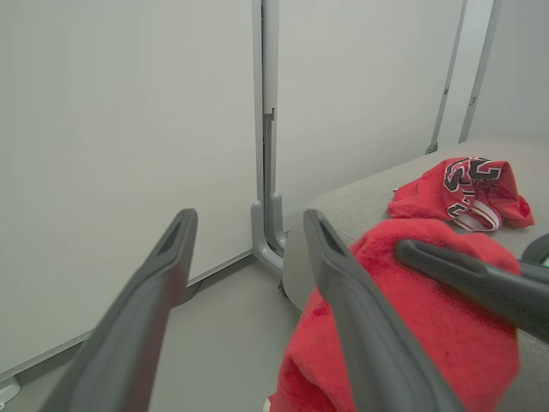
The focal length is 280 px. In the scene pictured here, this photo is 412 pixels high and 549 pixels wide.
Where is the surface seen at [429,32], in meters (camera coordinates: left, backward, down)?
(-0.613, -1.086, -0.683)

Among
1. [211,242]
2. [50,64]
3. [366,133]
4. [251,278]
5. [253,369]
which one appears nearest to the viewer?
[50,64]

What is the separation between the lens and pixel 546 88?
105.5 cm

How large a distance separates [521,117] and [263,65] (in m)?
1.15

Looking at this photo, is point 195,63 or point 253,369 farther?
point 253,369

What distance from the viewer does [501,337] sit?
0.333 ft

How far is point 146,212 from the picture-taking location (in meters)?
0.61

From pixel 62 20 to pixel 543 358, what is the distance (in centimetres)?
78.4

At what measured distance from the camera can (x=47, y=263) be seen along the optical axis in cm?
51.3

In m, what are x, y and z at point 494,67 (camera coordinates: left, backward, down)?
(-0.939, -1.179, -0.591)

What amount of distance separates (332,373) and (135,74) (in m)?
0.58

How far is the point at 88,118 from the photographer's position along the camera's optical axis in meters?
0.47

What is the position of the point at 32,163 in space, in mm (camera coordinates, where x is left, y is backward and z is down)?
(413, -442, -73)

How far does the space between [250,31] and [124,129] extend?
0.36 m

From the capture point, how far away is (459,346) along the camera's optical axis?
0.10 metres

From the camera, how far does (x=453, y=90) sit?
1342 mm

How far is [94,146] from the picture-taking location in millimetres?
497

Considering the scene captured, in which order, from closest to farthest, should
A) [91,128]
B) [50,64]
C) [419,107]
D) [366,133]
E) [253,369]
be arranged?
[50,64], [91,128], [253,369], [366,133], [419,107]

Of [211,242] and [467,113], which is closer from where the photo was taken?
[211,242]

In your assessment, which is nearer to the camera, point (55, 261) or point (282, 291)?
point (55, 261)

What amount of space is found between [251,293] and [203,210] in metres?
0.29

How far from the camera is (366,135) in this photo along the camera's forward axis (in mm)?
1072

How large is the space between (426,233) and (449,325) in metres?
0.04
